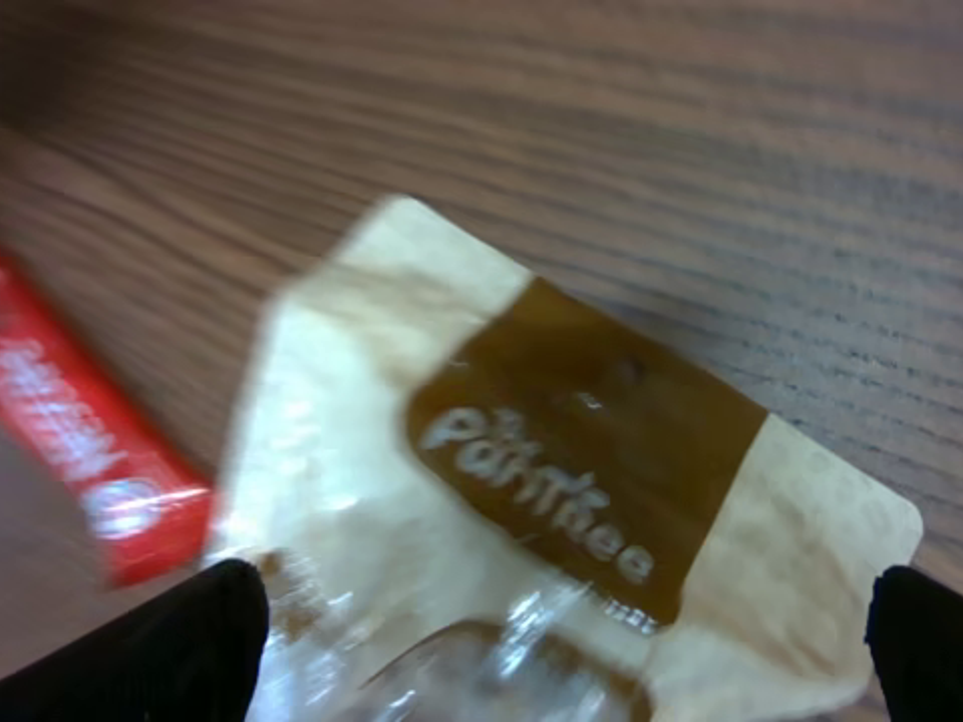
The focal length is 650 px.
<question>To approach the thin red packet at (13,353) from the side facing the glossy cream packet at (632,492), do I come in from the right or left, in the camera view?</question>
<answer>Right.</answer>
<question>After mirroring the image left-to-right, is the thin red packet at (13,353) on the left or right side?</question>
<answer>Right.</answer>
